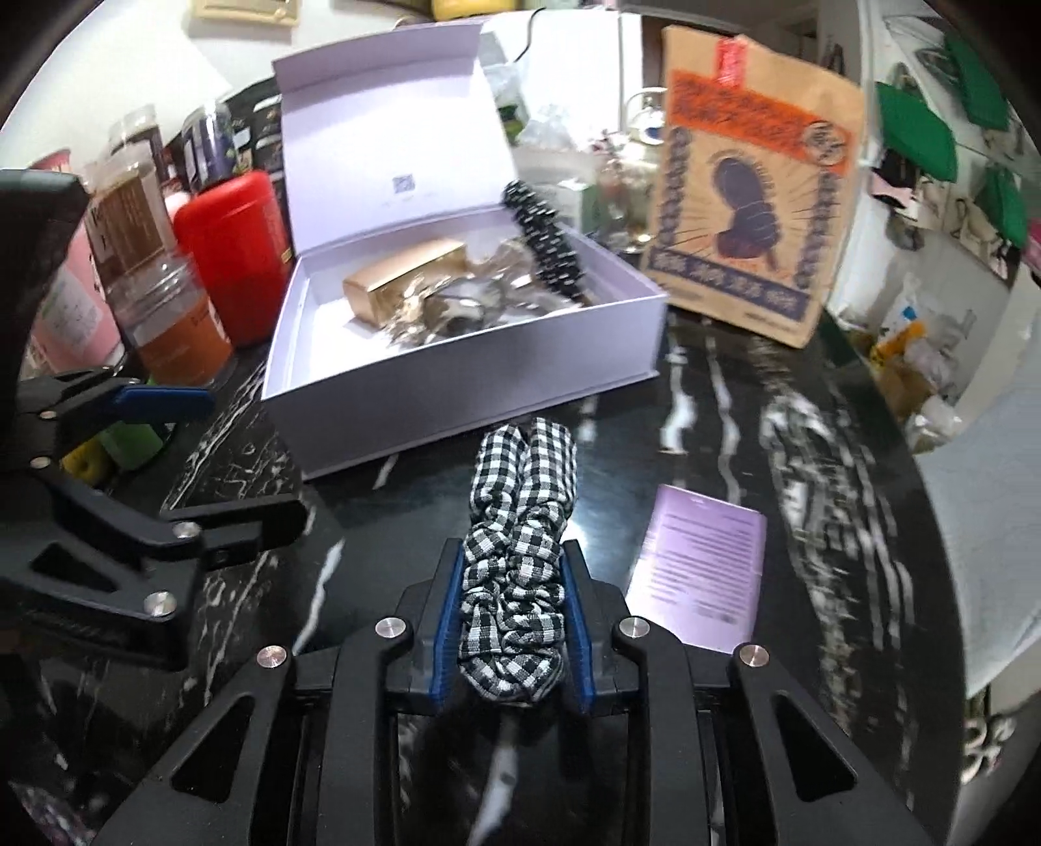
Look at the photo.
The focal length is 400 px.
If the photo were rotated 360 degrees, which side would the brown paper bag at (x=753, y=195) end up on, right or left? right
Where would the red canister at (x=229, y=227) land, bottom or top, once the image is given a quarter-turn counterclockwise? bottom
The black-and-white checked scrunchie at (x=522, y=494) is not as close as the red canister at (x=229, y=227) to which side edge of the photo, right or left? left
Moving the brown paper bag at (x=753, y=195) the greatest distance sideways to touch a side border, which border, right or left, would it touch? left
